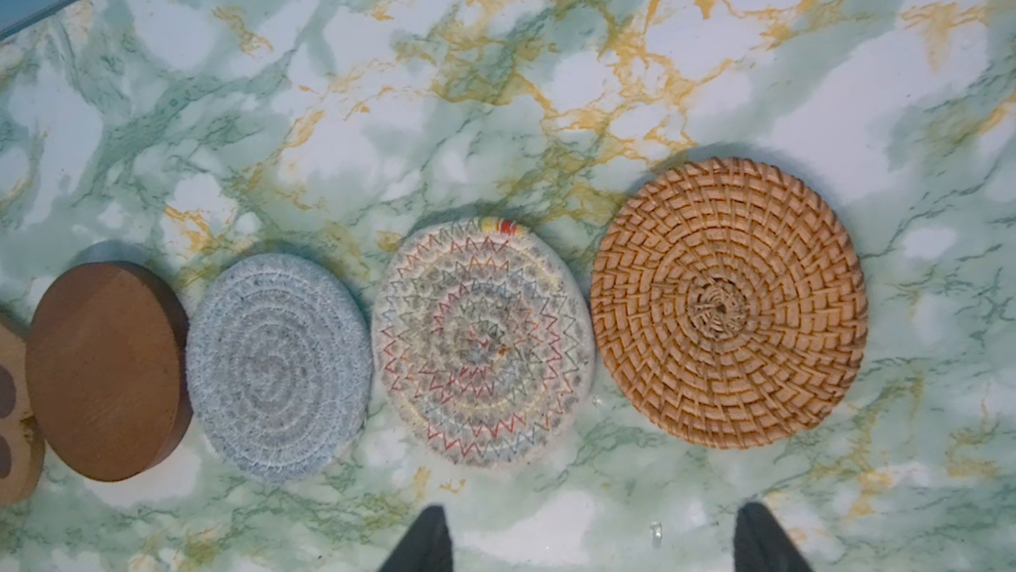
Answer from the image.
Measured across, the rattan coaster at 726,289 comes to 10 centimetres.
Of the brown disc at 106,335 and the rattan coaster at 726,289, the camera is farther from the brown disc.
